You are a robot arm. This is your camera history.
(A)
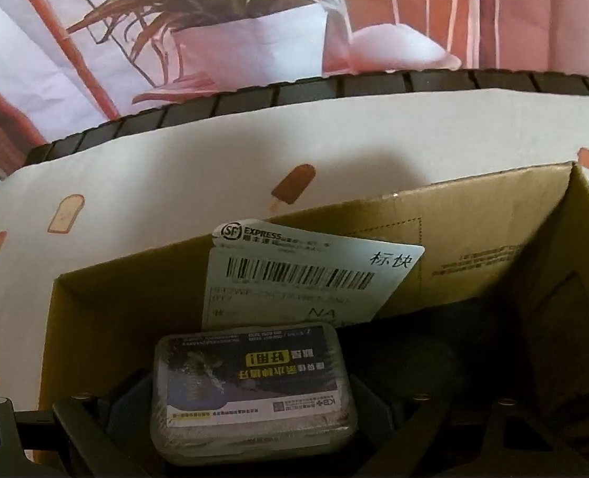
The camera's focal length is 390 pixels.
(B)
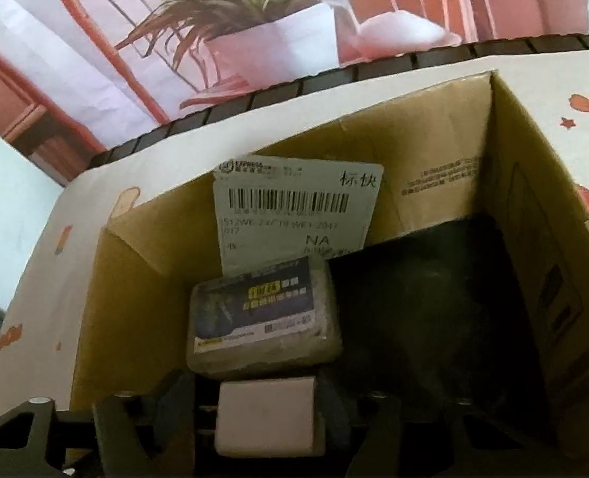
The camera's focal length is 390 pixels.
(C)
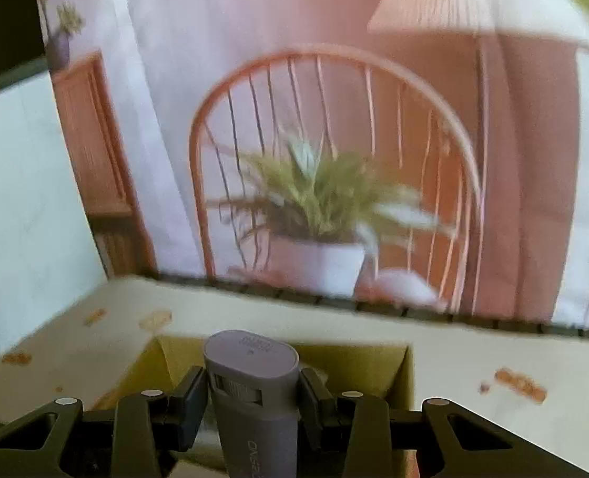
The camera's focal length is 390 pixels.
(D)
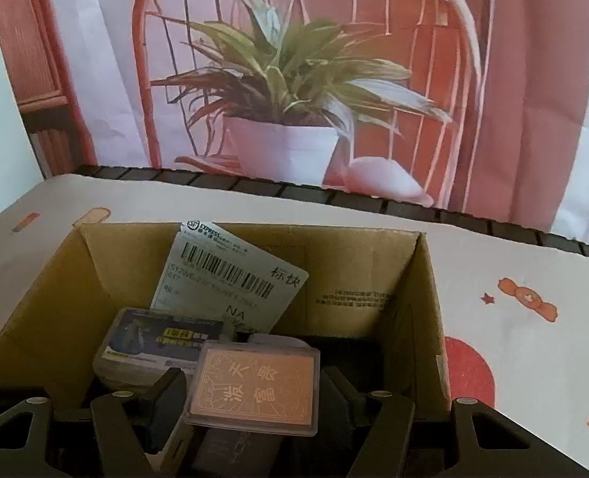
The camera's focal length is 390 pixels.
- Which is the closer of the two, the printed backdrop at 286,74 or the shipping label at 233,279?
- The shipping label sits closer.
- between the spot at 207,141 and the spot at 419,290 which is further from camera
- Farther: the spot at 207,141
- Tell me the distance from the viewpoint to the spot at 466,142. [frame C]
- Roughly 39.2 cm from the viewpoint.
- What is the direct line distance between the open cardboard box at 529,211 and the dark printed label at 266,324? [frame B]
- 13.1 cm or so.
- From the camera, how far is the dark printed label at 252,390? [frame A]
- About 12.1 cm.
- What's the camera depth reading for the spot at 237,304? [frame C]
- It's 55.2 cm away.
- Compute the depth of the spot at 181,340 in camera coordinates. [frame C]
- About 30.3 cm.
